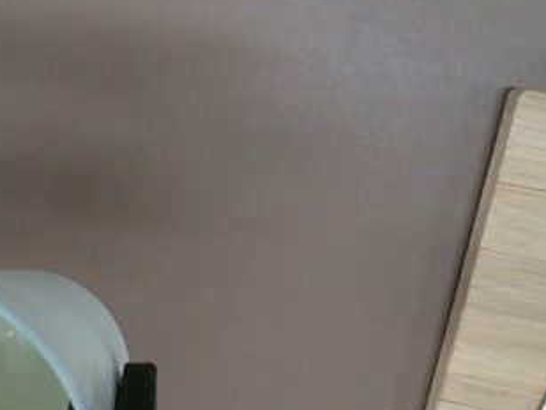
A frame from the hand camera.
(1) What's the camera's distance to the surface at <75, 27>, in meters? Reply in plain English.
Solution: Looking through the camera, the surface at <75, 27> is about 0.373 metres away.
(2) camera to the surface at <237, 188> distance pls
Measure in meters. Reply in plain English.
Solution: The distance between the lens and the surface at <237, 188> is 0.400 metres.
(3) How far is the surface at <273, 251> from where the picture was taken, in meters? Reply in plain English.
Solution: Along the camera's viewing axis, the surface at <273, 251> is 0.409 metres out.
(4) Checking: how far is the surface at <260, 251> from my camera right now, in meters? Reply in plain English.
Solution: Seen from the camera, the surface at <260, 251> lies at a depth of 0.409 metres.
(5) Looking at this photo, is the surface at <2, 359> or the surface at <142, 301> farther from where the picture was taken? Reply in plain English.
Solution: Seen from the camera, of the surface at <2, 359> and the surface at <142, 301> the further one is the surface at <142, 301>.
